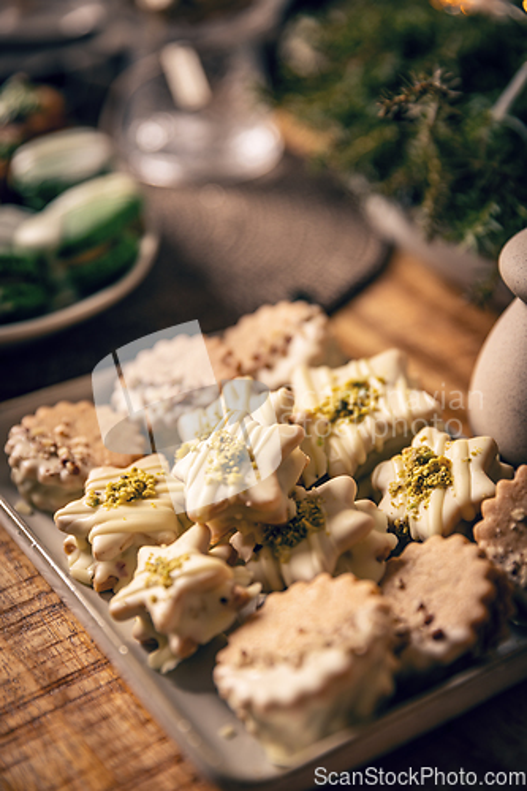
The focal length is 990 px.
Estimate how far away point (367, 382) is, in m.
0.326
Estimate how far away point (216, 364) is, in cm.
34.7
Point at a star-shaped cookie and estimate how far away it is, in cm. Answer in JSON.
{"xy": [320, 538], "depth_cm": 27.7}
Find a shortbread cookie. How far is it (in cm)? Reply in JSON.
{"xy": [309, 663], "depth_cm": 25.1}
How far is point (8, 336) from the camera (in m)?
0.398
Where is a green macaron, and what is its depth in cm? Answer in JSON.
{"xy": [89, 231], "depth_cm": 42.0}
